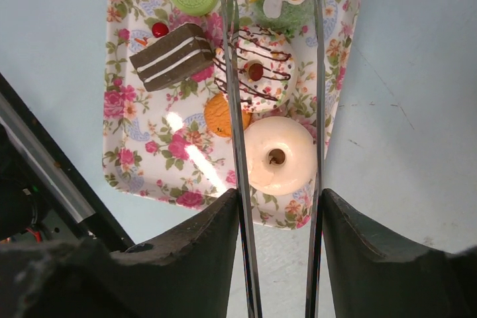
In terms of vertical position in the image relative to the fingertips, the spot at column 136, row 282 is further down.
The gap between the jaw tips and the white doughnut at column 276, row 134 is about 0.098 meters.
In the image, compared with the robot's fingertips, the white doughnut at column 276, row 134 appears higher.
